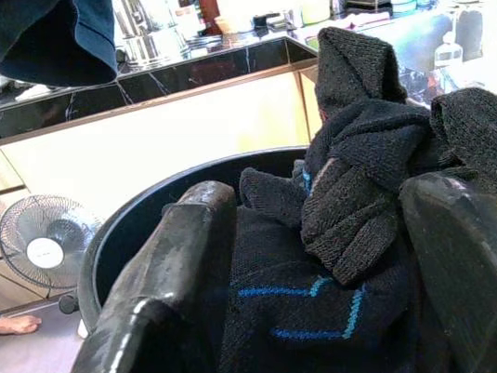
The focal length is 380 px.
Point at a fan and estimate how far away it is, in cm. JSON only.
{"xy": [42, 246], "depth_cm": 93.5}
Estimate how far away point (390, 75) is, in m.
0.172
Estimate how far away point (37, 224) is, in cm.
94.4
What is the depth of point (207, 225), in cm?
7.1
